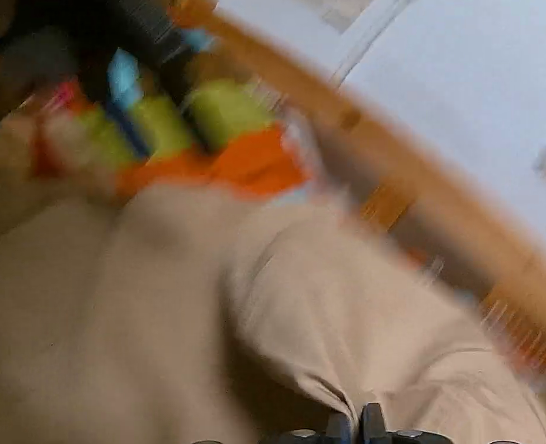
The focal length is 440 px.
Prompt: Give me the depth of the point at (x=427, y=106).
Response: Its depth is about 56.3 centimeters.

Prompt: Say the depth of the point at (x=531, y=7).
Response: I'd estimate 48.8 centimeters.

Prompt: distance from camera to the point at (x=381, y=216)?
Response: Close to 52.1 centimeters.

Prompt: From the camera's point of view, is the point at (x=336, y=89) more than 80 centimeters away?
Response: nope

